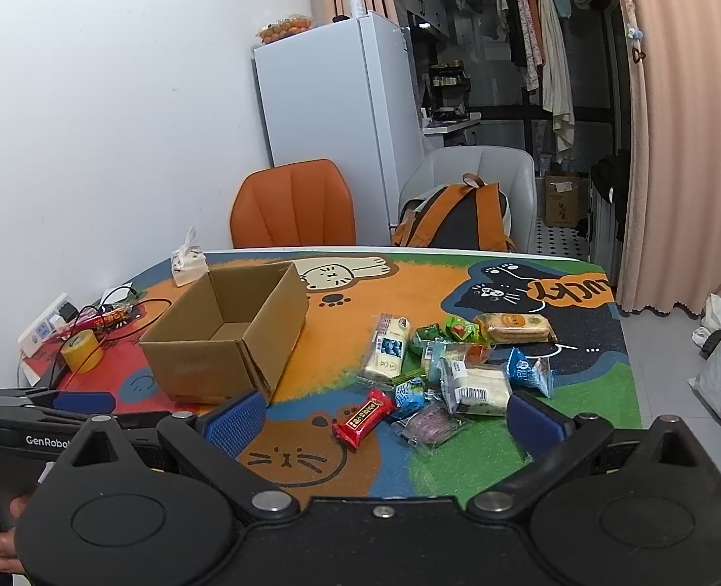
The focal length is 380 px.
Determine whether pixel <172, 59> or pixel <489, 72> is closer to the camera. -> Pixel <172, 59>.
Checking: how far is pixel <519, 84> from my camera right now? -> 2.80 metres.
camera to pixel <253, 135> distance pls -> 1.43 metres.
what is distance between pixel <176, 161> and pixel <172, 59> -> 0.38 metres.
